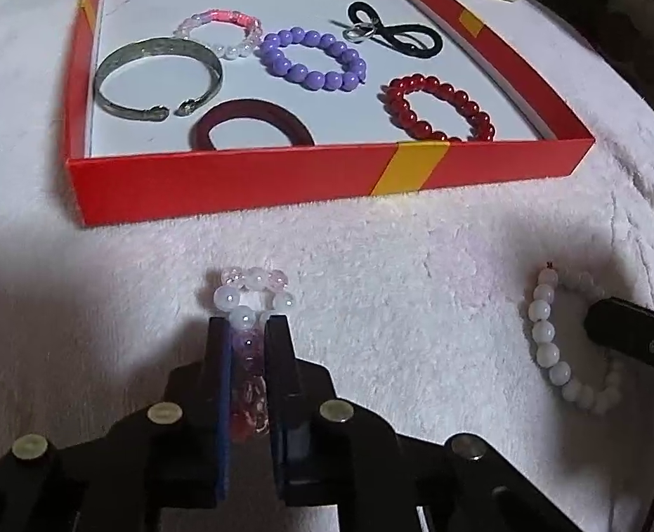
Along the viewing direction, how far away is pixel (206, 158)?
128 mm

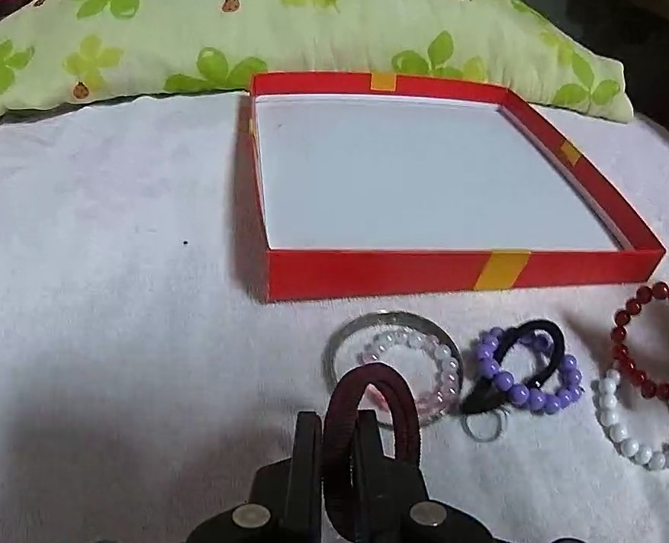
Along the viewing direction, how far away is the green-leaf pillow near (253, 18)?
420 mm

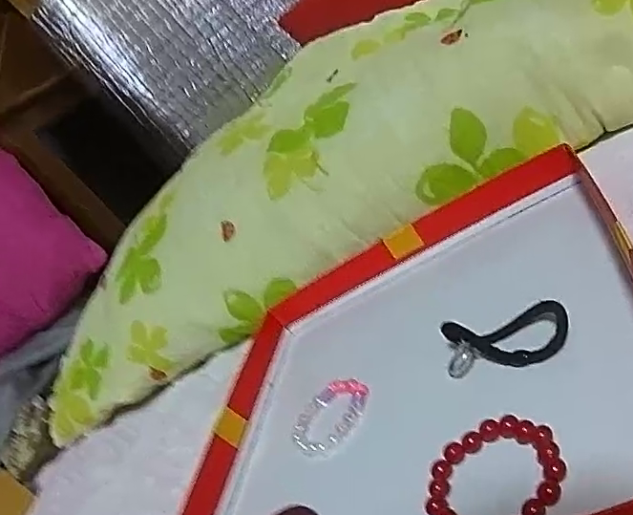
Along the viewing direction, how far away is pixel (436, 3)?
677 mm

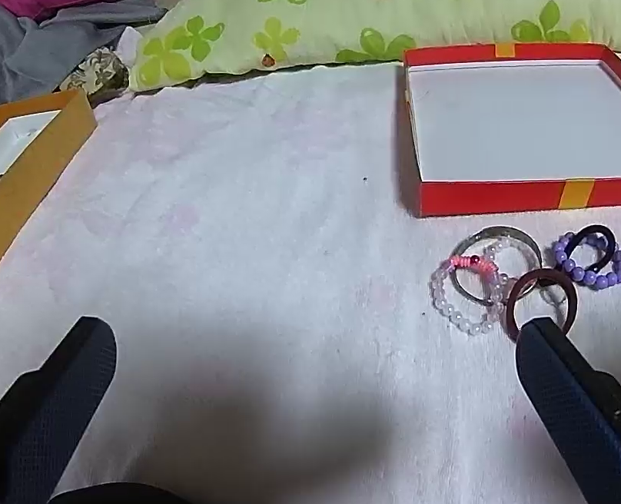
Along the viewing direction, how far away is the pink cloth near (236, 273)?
354 mm

